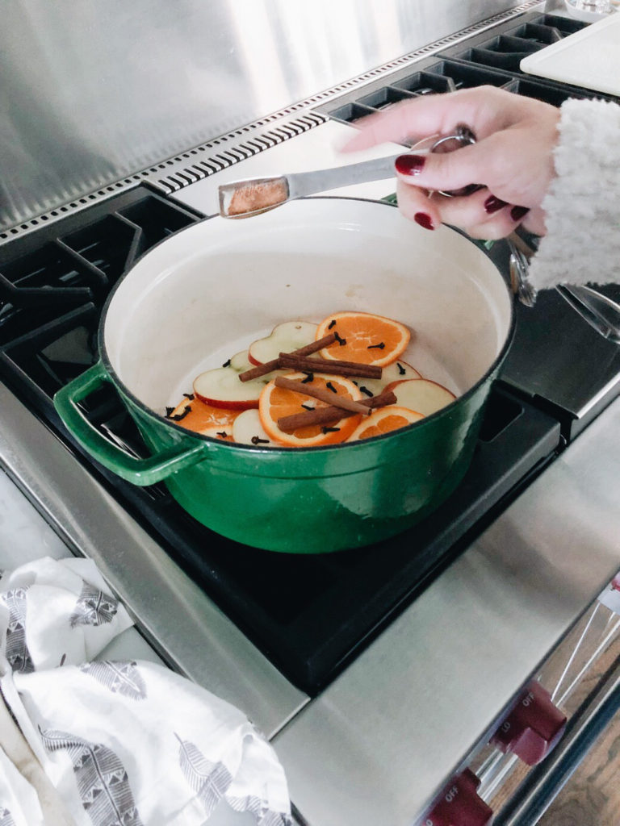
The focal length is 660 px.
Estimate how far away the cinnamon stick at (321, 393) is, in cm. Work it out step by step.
Edge pixels: (275, 378), (368, 413)
Physical size ~ 8.9 cm
Size in pixels = sqrt((368 - 275)**2 + (413 - 378)**2) = 99 px
Distance from the camera = focal length * physical size / size in pixels = 660 * 8.9 / 99 = 59.3 cm
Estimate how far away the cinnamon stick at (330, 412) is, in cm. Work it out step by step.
Edge pixels: (279, 428), (396, 399)
Physical size ~ 10.4 cm
Size in pixels = sqrt((396 - 279)**2 + (428 - 399)**2) = 121 px
Distance from the camera = focal length * physical size / size in pixels = 660 * 10.4 / 121 = 56.7 cm
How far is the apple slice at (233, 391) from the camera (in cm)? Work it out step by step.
Edge pixels: (194, 379), (258, 402)
Physical size ~ 6.6 cm
Size in pixels = sqrt((258 - 194)**2 + (402 - 379)**2) = 68 px
Distance from the camera = focal length * physical size / size in pixels = 660 * 6.6 / 68 = 64.1 cm
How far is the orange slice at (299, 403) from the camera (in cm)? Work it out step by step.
Edge pixels: (258, 416), (361, 417)
Physical size ~ 9.3 cm
Size in pixels = sqrt((361 - 258)**2 + (417 - 416)**2) = 103 px
Distance from the camera = focal length * physical size / size in pixels = 660 * 9.3 / 103 = 59.6 cm
